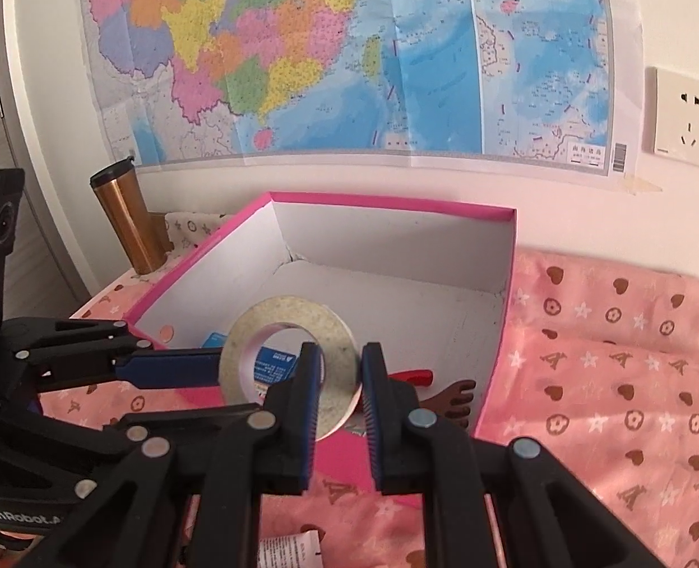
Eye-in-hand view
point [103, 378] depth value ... 12.5 centimetres
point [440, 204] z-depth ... 31.5 centimetres
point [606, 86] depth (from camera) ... 20.3 centimetres
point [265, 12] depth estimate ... 29.7 centimetres
